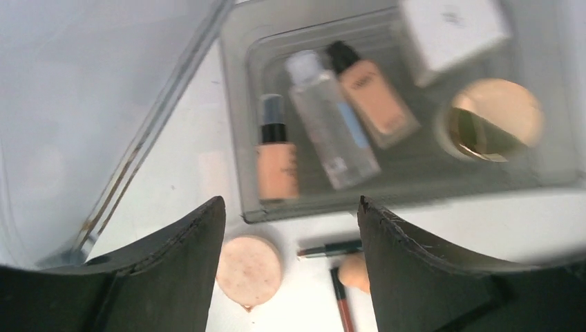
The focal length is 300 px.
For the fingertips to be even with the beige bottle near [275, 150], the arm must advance nine centimetres.
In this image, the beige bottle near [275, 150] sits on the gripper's left.
